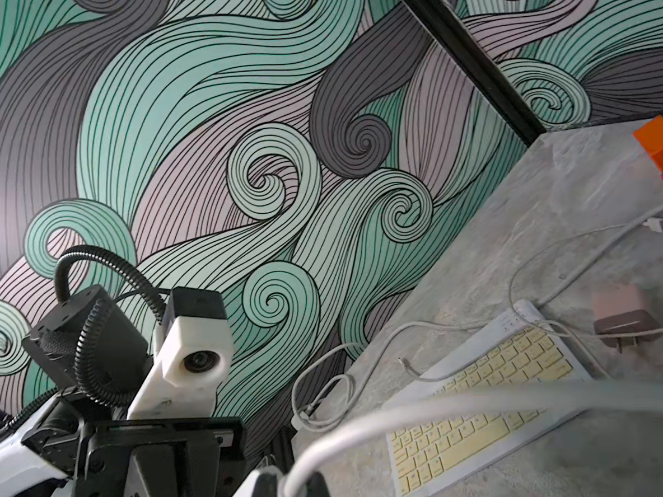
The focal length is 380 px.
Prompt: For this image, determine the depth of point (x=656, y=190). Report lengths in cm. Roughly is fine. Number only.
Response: 46

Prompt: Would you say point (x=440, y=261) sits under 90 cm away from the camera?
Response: Yes

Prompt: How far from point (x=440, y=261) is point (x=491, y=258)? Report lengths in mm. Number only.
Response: 113

